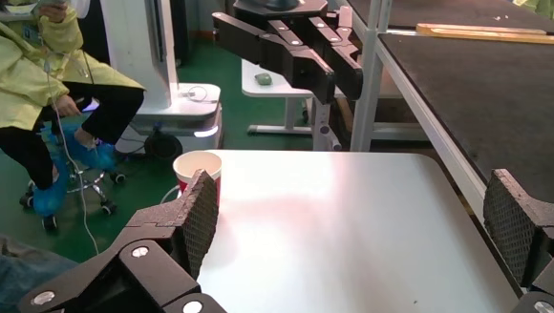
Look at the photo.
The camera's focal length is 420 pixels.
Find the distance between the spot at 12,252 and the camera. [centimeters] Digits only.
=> 142.3
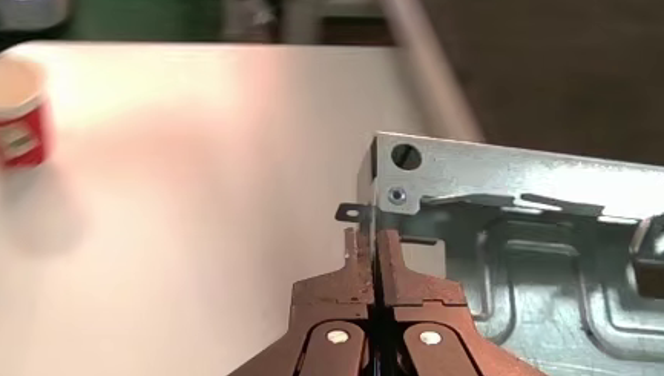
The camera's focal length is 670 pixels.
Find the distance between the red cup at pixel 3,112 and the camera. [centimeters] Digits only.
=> 66.7
